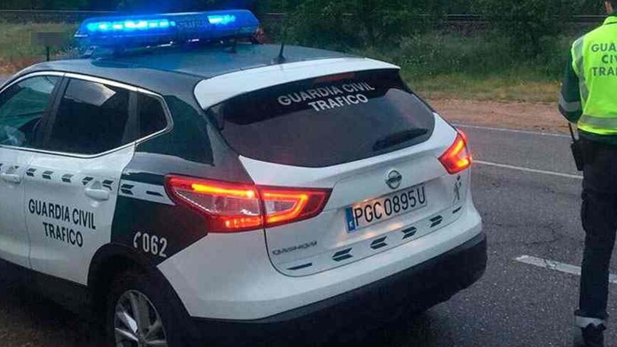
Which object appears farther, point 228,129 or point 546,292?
point 546,292

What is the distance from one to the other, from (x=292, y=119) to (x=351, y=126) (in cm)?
29

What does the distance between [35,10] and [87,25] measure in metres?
50.4

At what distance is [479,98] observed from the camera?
19.1 metres

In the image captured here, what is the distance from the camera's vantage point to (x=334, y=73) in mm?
4295

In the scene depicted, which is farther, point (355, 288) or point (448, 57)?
point (448, 57)

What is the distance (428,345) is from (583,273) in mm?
911

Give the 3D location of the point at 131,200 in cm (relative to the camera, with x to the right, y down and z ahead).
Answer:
(-79, 12, 399)

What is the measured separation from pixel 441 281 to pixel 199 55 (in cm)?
177

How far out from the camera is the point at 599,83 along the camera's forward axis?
4.31 meters

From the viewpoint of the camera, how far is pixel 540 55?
2362 centimetres

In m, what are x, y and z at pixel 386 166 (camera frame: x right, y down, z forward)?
(0.35, -0.03, 4.02)

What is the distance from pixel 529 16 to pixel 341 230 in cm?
2087

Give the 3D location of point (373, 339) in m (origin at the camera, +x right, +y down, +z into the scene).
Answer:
(0.36, 0.92, 4.87)

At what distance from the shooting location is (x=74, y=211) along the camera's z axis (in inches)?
172

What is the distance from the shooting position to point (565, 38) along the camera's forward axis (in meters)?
24.2

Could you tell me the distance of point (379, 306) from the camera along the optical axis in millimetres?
3912

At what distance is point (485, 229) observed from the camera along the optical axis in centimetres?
727

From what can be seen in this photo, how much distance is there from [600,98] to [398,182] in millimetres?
1124

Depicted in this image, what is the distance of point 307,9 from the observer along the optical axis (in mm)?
29243

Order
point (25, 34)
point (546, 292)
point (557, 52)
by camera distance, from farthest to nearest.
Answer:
point (25, 34) > point (557, 52) > point (546, 292)

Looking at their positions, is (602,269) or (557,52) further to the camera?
(557,52)

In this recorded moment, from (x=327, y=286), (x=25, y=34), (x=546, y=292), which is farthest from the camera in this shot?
(x=25, y=34)
